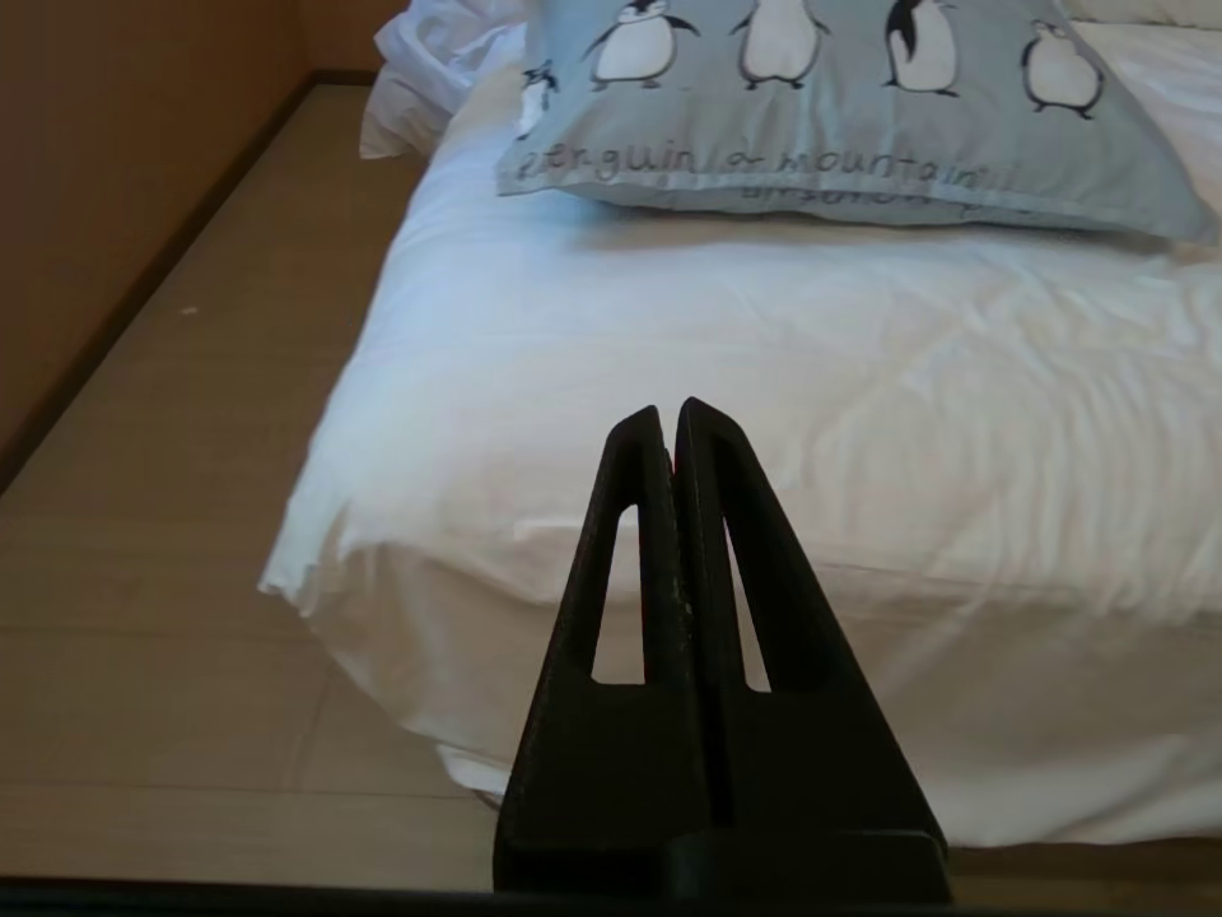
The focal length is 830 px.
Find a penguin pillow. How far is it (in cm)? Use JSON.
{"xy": [904, 112], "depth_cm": 64.3}
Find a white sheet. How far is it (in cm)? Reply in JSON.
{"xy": [1080, 424], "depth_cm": 52.8}
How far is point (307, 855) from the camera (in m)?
0.879
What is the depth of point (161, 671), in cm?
103.2
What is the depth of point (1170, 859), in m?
0.840
